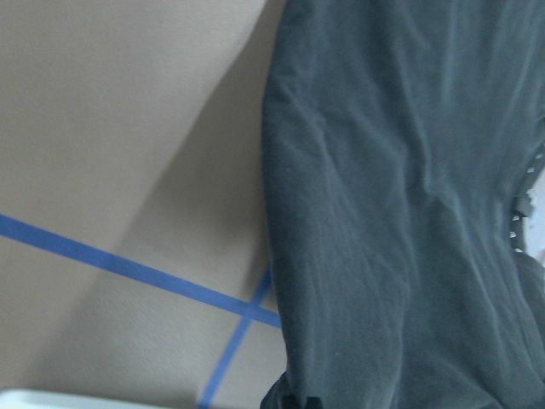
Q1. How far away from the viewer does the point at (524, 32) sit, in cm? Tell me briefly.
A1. In this image, the depth of the point at (524, 32) is roughly 38.7 cm.

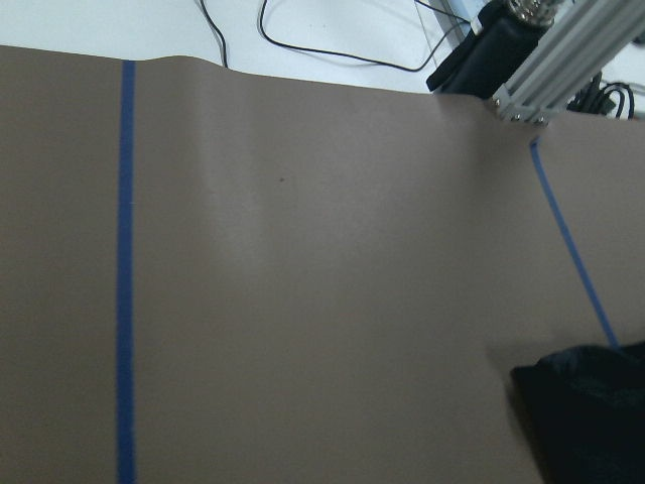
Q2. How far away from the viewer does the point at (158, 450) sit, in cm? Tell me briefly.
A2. In this image, the depth of the point at (158, 450) is roughly 29.3 cm.

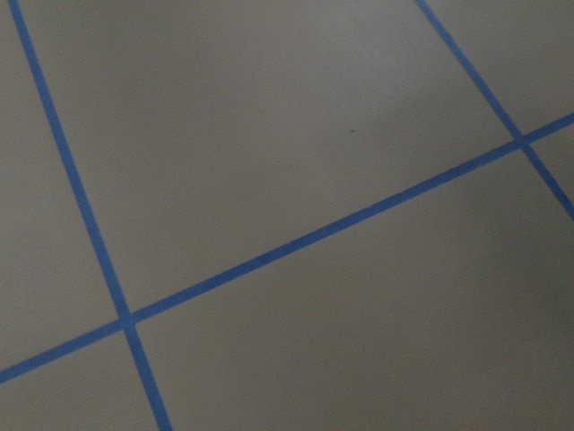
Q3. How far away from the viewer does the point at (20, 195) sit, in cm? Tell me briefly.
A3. In this image, the depth of the point at (20, 195) is roughly 37.6 cm.

